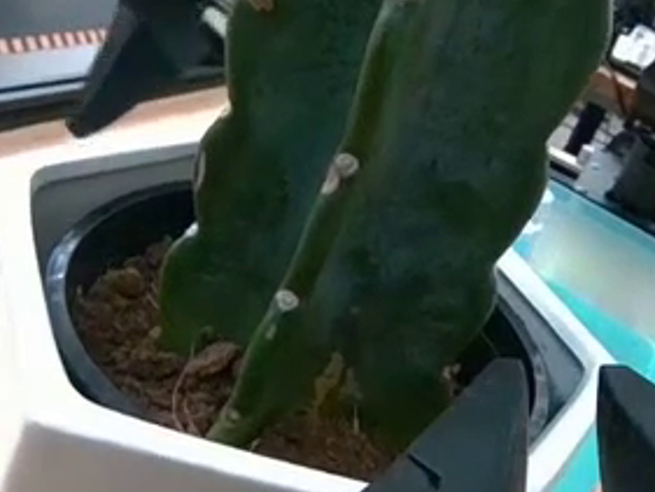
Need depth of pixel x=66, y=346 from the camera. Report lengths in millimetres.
147 mm from the camera.
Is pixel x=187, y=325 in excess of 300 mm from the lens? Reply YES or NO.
NO
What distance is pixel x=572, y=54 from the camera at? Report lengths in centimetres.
About 13.6 cm from the camera.
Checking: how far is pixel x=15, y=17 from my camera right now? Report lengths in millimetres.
3193 mm, roughly.
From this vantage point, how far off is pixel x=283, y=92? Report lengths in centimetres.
It's roughly 15.2 cm from the lens.
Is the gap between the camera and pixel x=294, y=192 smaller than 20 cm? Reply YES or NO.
YES
